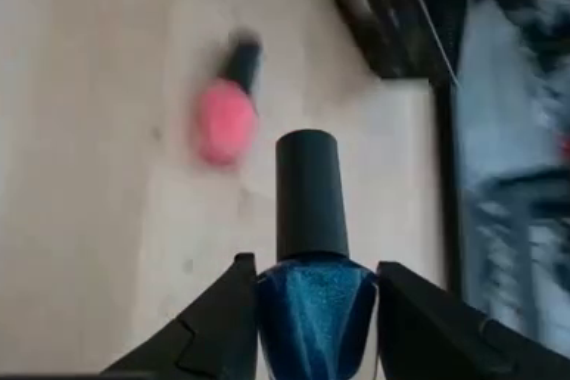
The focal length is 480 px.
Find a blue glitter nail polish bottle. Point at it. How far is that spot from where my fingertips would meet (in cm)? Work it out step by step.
Where the fingertips would meet: at (314, 278), depth ~ 10.9 cm
Blue glitter nail polish bottle: at (317, 290), depth ~ 9.0 cm
Forward = object depth - fingertip depth = 9.0 - 10.9 = -1.9 cm
Right of the fingertips ~ -0.1 cm
Down from the fingertips ~ -0.1 cm
Distance = sqrt(forward**2 + right**2 + down**2) = sqrt((-1.9)**2 + (-0.1)**2 + (-0.1)**2) = 1.9 cm
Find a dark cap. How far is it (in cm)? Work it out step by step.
Location: (311, 209)
Edges: (277, 196), (340, 191)
Size in the image = sqrt((340 - 277)**2 + (196 - 191)**2) = 63 px
Physical size ~ 1.4 cm
Depth = focal length * physical size / size in the image = 480 * 1.4 / 63 = 10.7 cm
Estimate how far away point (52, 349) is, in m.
0.136
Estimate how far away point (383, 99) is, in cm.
35.7
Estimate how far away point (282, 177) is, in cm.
11.1
